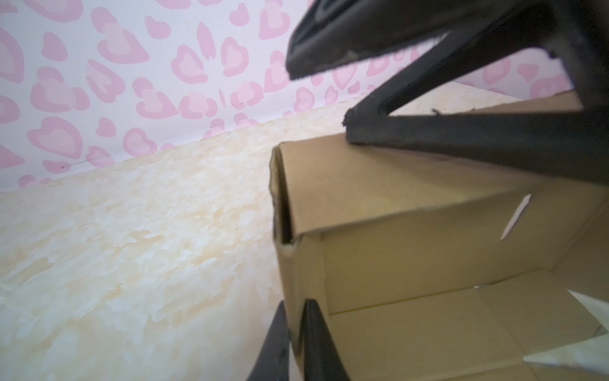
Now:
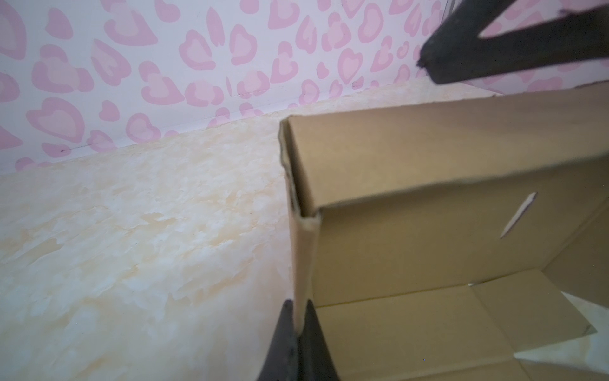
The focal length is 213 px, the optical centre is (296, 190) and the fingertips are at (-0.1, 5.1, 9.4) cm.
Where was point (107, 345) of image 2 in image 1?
[84, 370]
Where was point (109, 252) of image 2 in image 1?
[96, 271]
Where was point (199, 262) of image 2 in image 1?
[180, 282]
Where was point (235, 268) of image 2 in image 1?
[215, 288]
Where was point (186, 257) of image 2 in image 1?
[169, 277]
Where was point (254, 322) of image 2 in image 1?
[230, 347]
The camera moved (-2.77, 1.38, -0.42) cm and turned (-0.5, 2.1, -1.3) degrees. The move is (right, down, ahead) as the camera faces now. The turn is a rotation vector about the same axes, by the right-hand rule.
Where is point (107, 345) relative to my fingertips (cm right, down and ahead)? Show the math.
In image 1: (84, 370)
Lens distortion: small
Without the rotation = (84, 370) rotated by (0.5, -2.1, 1.3) degrees = (65, 369)
Parallax in x = 65 - 107 = -42 px
Pixels from centre = 65 - 296 = -231 px
Depth = (focal length · move right - pixels from centre · move ahead) / parallax = (213 · (-2.77) - (-231) · (-0.42)) / (-42) = (-590.01 - 97.02) / (-42) = -687.03 / (-42) = 16.4 cm
Right of the camera ≈ -14.6 cm
Down from the camera ≈ 11.2 cm
From the fingertips = (right, down, depth) - fingertips = (-14.6, 11.2, 16.4) - (-0.1, 5.1, 9.4) = (-14.5, 6.1, 7.0) cm
Between the fingers? no
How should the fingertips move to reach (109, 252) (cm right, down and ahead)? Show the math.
In image 1: (96, 271)
Lens distortion: small
Without the rotation = (96, 271) rotated by (0.5, -2.1, 1.3) degrees = (80, 267)
Parallax in x = 80 - 109 = -29 px
Pixels from centre = 80 - 296 = -216 px
Depth = (focal length · move right - pixels from centre · move ahead) / parallax = (213 · (-2.77) - (-216) · (-0.42)) / (-29) = (-590.01 - 90.72) / (-29) = -680.73 / (-29) = 23.5 cm
Right of the camera ≈ -20.6 cm
Down from the camera ≈ 6.4 cm
From the fingertips = (right, down, depth) - fingertips = (-20.6, 6.4, 23.5) - (-0.1, 5.1, 9.4) = (-20.5, 1.3, 14.1) cm
Between the fingers? no
